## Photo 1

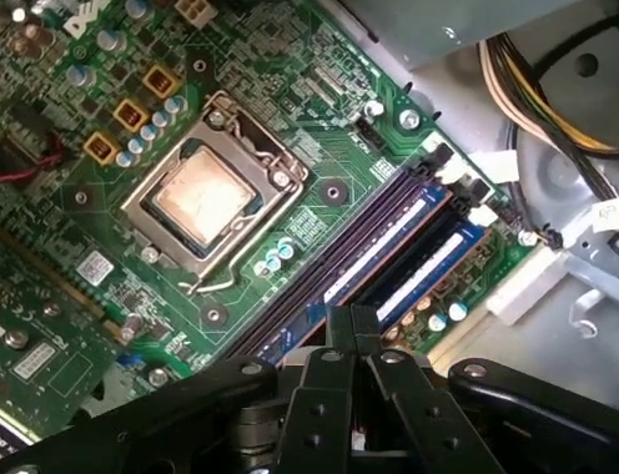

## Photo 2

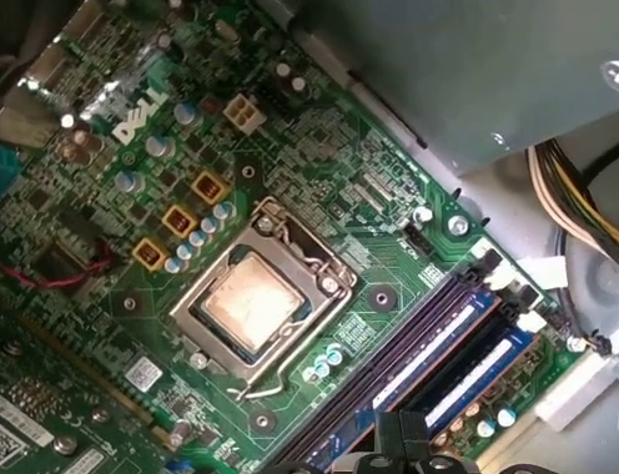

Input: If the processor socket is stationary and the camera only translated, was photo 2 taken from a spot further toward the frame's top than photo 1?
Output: yes
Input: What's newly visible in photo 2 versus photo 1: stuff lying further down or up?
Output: up
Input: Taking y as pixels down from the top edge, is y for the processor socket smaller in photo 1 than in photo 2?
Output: yes
